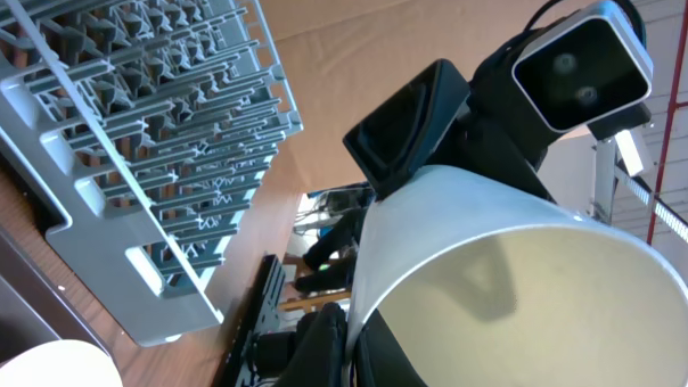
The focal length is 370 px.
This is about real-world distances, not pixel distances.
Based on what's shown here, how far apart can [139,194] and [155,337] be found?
0.556 ft

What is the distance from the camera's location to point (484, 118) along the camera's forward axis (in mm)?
184

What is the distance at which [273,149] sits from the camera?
637mm

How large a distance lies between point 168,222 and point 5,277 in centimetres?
17.4

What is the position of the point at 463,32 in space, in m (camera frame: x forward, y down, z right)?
(0.784, -0.344, 0.254)

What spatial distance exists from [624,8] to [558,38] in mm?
32

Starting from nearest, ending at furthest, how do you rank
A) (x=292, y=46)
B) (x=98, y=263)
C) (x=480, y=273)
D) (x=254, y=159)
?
(x=480, y=273), (x=98, y=263), (x=254, y=159), (x=292, y=46)

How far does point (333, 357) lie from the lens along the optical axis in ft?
0.224

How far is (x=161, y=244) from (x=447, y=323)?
0.979ft

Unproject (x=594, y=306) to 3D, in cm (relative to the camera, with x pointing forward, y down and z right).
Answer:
(9.5, 2.9, 6.5)

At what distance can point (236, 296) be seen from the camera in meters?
0.578

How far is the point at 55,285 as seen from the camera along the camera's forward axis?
1.008 feet

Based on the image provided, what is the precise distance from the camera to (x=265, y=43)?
2.211 feet

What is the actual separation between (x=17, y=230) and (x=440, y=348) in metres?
0.333

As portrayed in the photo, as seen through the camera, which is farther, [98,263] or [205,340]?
[205,340]

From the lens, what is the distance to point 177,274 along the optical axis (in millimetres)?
347

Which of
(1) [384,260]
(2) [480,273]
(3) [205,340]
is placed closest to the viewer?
(1) [384,260]

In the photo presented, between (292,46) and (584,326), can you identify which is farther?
(292,46)

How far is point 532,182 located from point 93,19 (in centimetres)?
45.0

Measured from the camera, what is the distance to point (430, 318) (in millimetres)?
125

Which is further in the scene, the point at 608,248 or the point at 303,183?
the point at 303,183

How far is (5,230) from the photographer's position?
276 millimetres

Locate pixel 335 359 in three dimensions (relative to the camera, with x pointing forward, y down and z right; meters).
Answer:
(0.069, 0.031, -0.002)
